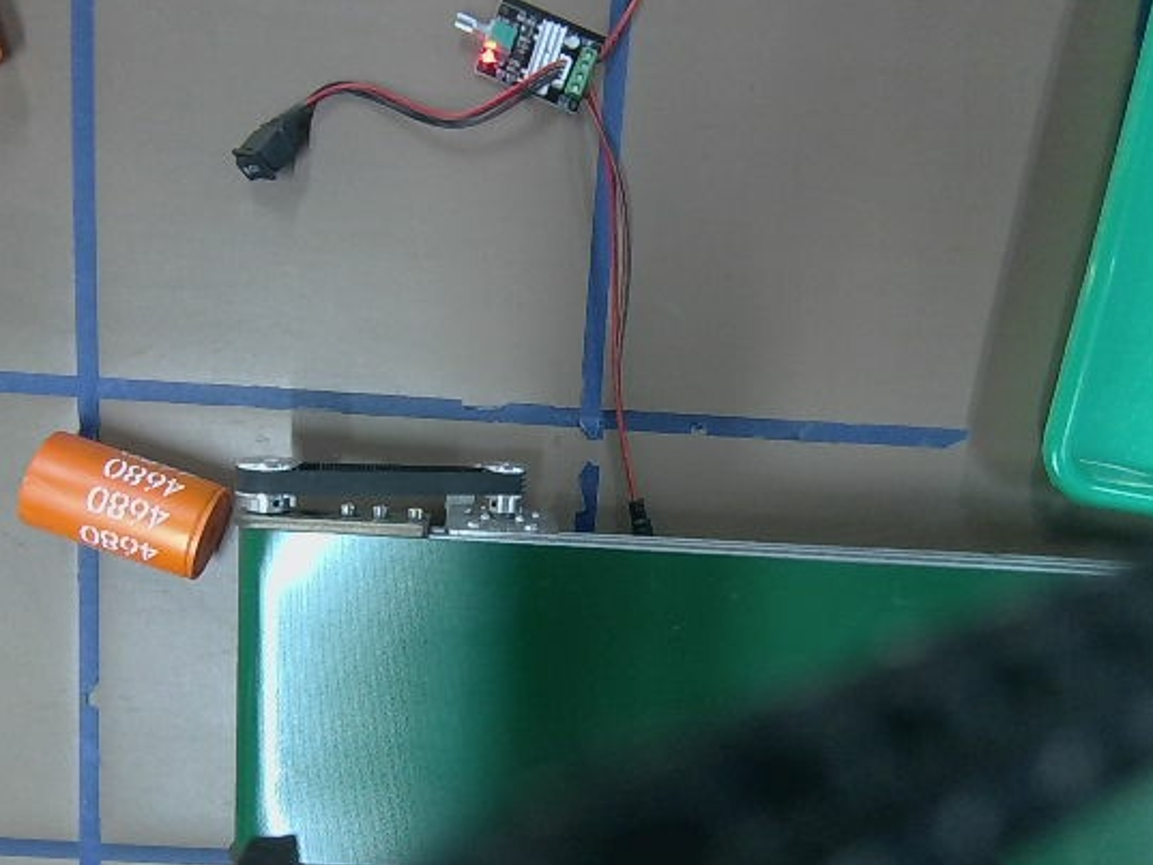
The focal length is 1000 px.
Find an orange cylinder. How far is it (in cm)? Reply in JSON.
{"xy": [134, 507], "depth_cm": 43.9}
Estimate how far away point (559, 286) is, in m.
0.470
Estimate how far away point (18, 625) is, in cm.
49.1
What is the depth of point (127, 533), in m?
0.441
